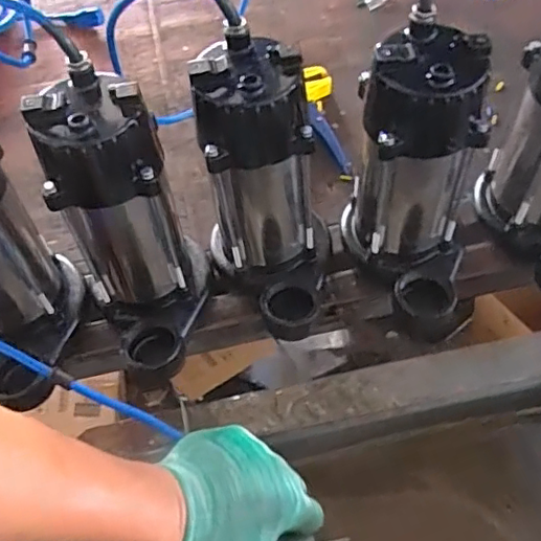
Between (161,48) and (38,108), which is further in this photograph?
(161,48)

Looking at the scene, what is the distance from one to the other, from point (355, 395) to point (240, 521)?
0.576ft

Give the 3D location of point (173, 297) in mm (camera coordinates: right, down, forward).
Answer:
(-93, 26, 582)

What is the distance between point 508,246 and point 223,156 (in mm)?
323

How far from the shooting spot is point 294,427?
0.54 m

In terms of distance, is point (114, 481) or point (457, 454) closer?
point (114, 481)

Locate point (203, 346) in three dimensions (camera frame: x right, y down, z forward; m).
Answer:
(-0.070, 0.080, 0.630)

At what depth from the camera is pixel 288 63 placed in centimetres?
45.3

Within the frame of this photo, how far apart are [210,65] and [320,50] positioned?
398 mm

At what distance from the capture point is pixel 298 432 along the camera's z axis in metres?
0.55

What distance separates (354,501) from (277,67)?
1.520 ft

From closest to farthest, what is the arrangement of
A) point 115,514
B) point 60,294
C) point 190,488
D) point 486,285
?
1. point 115,514
2. point 190,488
3. point 60,294
4. point 486,285

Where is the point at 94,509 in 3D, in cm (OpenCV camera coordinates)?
(-10.4, 14.1, 35.6)

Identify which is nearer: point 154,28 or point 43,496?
point 43,496

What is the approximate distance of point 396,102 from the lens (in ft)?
1.50

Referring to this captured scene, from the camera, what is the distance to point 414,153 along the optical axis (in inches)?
18.57

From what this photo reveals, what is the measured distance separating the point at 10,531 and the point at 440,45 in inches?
16.82

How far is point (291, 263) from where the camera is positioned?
593 mm

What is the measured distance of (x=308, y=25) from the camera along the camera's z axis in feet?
2.70

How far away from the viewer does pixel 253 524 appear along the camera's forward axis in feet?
1.38

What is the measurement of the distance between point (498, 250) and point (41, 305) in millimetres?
451

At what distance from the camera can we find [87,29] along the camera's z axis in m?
0.80

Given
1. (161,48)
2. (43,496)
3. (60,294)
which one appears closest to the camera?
(43,496)
